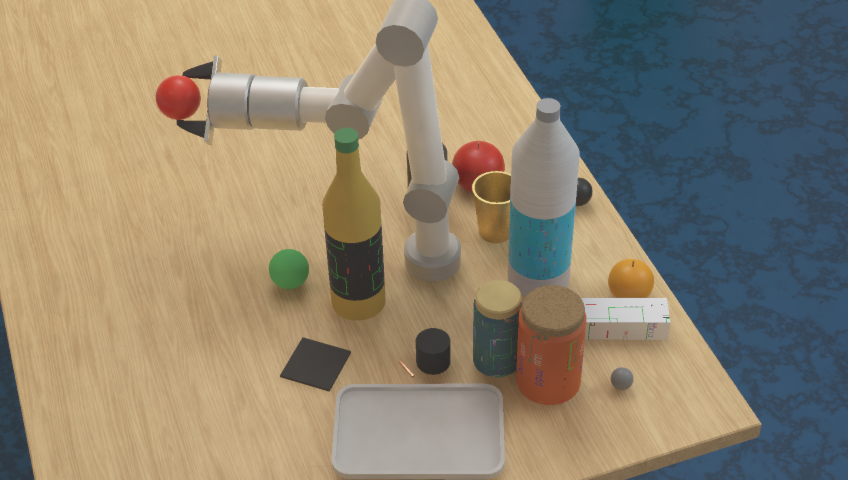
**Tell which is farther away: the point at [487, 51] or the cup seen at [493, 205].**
The point at [487, 51], I'd say.

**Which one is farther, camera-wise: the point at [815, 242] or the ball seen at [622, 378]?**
That would be the point at [815, 242].

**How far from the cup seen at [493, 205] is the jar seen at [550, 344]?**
Roughly 0.30m in a straight line.

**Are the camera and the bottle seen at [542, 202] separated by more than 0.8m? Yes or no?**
yes

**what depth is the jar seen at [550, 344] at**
I'd estimate 1.69m.

